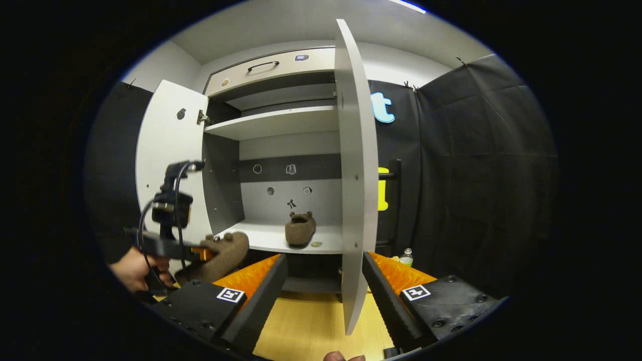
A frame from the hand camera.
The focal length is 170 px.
Is the spot at column 311, row 231 set back farther from the camera than the spot at column 274, row 136?
no
At what distance from the camera does the spot at column 288, row 300 appear?
roughly 18.9 inches
Tell me if the spot at column 199, row 205 is nearer to the camera than 30 inches.
yes
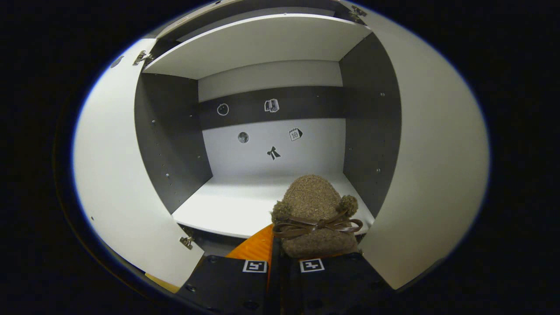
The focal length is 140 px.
Is the spot at column 200, row 110 set back farther from the camera than the spot at column 191, row 242?
yes
At what distance from the camera does the spot at column 176, row 170 appear?
roughly 12.6 inches
Tell me if the spot at column 296, row 191 is nearer to the camera than 3 inches.
no
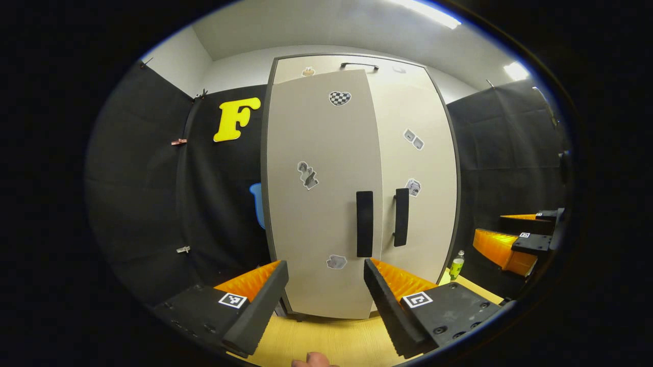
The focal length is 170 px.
Is the spot at column 228, row 231 set back farther from the camera than the spot at column 341, row 62?
yes
At what distance from the camera does the spot at column 239, row 216 appear?
roughly 32.1 inches
Tell me if the spot at column 332, row 68 is nearer to the camera than 7 inches.
no
